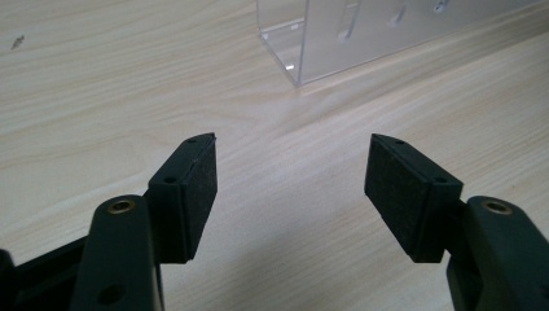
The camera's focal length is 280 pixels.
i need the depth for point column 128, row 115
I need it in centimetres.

18 cm.

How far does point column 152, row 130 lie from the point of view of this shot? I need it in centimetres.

17 cm.

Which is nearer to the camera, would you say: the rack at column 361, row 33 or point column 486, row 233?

Point column 486, row 233.

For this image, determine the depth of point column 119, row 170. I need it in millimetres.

157 mm.

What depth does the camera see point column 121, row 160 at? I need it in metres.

0.16 m.

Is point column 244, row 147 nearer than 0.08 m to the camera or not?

Nope.

